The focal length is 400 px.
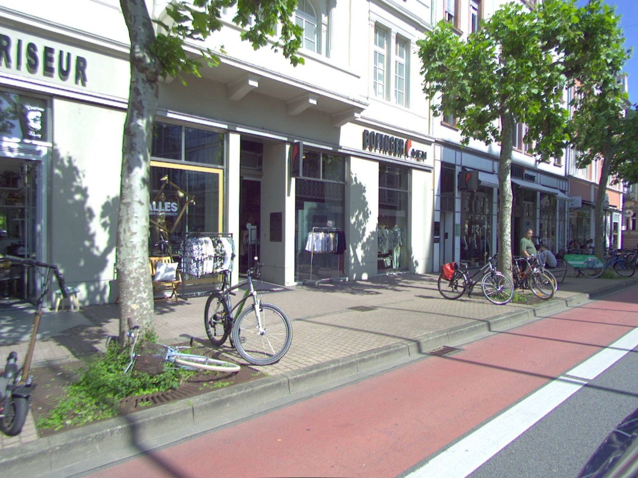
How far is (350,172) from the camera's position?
1250 cm

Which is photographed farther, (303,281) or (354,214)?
(354,214)

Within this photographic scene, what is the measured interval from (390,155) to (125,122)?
1102 centimetres

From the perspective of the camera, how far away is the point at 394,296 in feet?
31.0

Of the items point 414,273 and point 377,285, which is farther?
point 414,273

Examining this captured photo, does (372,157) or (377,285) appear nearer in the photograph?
(377,285)

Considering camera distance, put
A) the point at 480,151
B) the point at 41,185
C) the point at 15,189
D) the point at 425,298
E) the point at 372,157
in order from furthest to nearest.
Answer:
the point at 480,151 → the point at 372,157 → the point at 15,189 → the point at 425,298 → the point at 41,185

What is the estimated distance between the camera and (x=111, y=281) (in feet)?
25.7

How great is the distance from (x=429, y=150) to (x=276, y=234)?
7.76 metres

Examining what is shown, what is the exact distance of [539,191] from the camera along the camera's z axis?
23.1 meters

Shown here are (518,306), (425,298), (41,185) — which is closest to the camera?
(41,185)

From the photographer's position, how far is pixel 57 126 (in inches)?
281

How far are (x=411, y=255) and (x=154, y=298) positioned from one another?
31.5 feet

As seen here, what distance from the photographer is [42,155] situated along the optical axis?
7.08 m

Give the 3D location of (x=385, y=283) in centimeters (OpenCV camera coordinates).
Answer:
(199, 127, 1199)

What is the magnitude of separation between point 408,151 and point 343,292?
22.4ft

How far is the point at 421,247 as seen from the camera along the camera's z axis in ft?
49.8

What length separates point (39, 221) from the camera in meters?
7.31

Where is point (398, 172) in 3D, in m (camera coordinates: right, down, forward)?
(2.95, -2.39, 14.80)

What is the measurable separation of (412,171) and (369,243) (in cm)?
357

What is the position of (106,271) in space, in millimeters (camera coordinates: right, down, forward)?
(-4221, 628, 7755)

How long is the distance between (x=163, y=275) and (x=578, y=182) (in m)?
30.0

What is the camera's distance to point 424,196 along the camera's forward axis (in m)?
15.3
